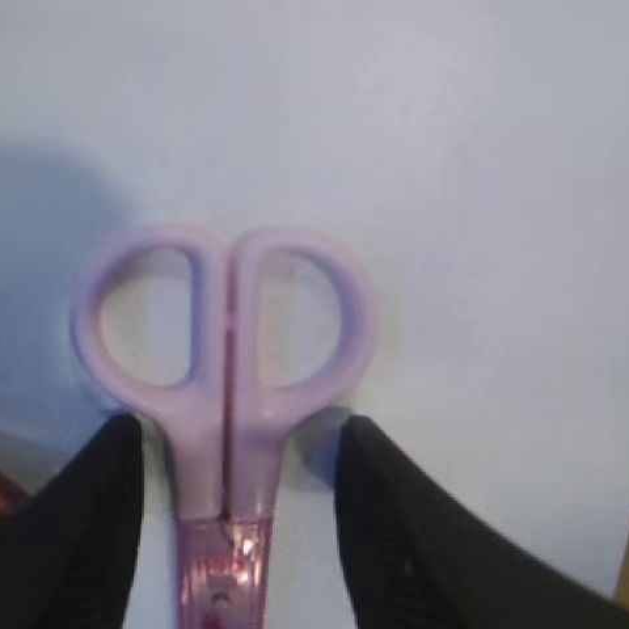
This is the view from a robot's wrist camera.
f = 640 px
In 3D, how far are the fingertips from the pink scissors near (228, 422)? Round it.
Approx. 2 centimeters

